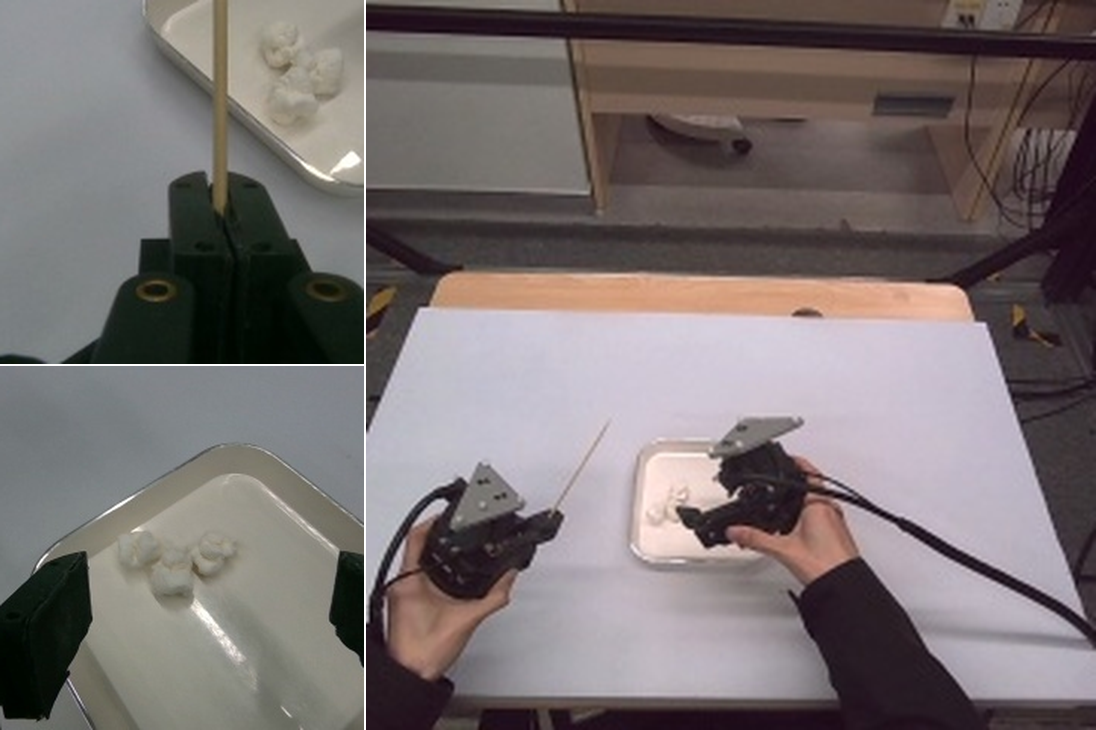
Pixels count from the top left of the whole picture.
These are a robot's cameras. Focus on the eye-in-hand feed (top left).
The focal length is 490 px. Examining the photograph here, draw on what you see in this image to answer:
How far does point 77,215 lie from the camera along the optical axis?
0.631 feet

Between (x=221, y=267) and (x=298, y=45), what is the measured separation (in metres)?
0.174

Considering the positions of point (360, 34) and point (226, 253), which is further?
point (360, 34)

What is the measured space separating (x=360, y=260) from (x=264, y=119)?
0.073 meters

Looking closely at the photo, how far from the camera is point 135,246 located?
18.6cm

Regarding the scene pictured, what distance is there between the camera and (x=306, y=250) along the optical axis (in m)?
0.186

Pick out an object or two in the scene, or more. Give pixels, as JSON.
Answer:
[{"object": "skewer", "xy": [219, 52]}]

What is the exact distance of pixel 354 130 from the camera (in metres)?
0.215

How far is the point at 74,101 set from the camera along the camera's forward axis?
22.4 cm

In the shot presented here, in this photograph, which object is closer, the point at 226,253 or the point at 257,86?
the point at 226,253

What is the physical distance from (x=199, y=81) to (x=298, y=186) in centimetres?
6.2

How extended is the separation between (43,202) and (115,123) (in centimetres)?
4.8

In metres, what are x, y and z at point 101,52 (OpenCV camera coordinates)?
(-0.040, -0.065, 0.241)

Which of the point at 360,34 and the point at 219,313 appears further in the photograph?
the point at 360,34

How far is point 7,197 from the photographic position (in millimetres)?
196

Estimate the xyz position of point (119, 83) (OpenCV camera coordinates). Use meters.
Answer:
(-0.030, -0.047, 0.230)

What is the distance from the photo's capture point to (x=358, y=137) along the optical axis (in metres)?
0.213

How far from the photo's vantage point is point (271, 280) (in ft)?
0.256
